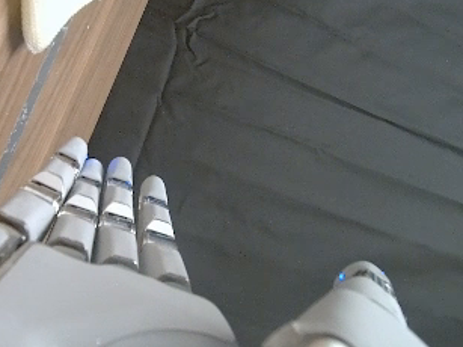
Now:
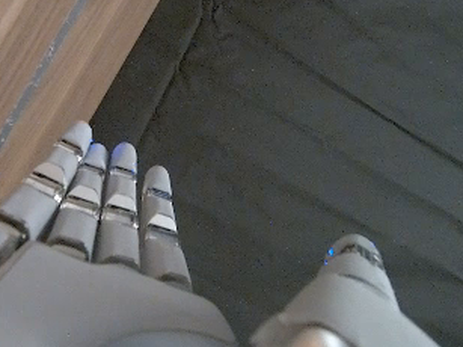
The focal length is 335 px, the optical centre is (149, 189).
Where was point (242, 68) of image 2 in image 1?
[224, 90]
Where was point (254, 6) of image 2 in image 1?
[227, 28]
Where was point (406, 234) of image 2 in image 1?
[417, 230]
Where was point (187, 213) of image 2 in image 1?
[190, 244]
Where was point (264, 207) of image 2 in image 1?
[268, 226]
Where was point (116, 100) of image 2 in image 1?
[102, 141]
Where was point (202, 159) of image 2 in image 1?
[197, 186]
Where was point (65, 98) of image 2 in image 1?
[47, 153]
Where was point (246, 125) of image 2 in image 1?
[237, 146]
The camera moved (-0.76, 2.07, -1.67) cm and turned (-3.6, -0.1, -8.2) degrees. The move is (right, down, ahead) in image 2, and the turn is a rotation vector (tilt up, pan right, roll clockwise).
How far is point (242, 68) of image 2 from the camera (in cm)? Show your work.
Match in image 1: (224, 90)
Lens distortion: small, but non-square pixels can throw off triangulation
Estimated depth ≈ 57.3 cm
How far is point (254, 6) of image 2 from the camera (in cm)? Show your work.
Match in image 1: (227, 28)
Lens distortion: small, but non-square pixels can throw off triangulation
Estimated depth ≈ 57.2 cm
